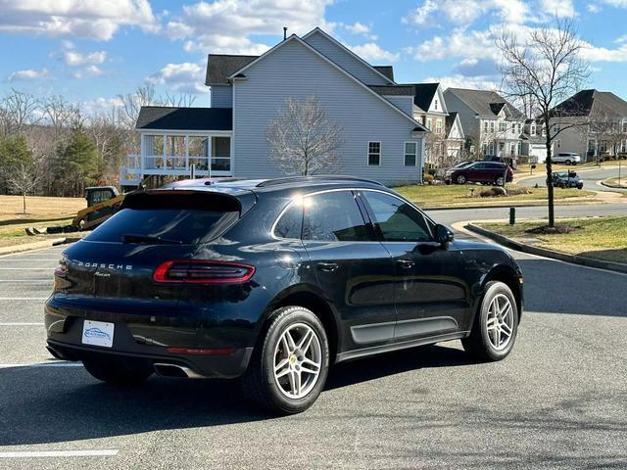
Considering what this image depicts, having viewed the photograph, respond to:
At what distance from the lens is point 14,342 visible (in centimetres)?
793

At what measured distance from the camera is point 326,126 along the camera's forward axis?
43.4 meters

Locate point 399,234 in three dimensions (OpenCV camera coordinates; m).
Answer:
(0.76, 0.00, 6.46)

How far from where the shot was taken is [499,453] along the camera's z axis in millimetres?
4633

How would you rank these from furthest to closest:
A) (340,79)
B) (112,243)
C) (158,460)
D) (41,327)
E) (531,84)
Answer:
(340,79) → (531,84) → (41,327) → (112,243) → (158,460)

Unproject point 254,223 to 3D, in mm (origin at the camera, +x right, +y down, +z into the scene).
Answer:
(-437, -83, 5371)

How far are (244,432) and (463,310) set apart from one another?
2.72m

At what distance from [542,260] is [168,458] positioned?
13.6 metres

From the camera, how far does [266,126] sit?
43688mm

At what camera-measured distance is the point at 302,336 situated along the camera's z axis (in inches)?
216

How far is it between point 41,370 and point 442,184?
44.7 meters

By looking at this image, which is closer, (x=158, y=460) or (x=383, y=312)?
(x=158, y=460)

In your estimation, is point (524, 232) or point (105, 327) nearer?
point (105, 327)

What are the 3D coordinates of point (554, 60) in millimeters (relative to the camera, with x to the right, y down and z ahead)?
(7476, -5414, 22562)

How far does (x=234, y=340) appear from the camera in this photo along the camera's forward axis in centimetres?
499

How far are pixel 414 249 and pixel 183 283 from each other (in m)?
2.31

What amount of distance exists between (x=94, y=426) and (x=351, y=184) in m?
2.85

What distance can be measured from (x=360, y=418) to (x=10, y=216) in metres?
43.7

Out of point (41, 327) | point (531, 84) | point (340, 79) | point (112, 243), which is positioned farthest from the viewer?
point (340, 79)

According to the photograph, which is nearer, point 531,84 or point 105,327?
point 105,327

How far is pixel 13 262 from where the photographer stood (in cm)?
1739

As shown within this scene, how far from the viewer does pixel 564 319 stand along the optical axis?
9453 millimetres

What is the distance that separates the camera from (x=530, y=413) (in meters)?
5.47
